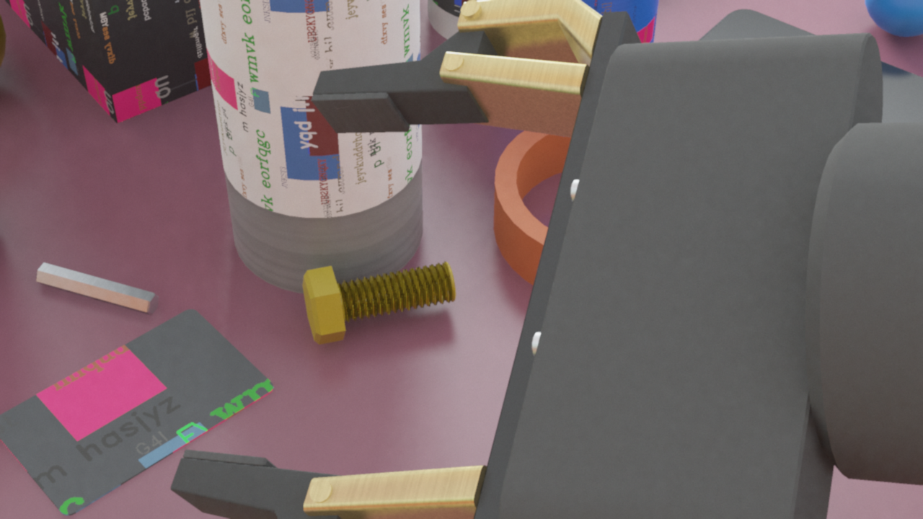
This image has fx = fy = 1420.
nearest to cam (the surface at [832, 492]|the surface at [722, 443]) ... the surface at [722, 443]
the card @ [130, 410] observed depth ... 50.2 centimetres
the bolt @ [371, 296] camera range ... 52.2 centimetres
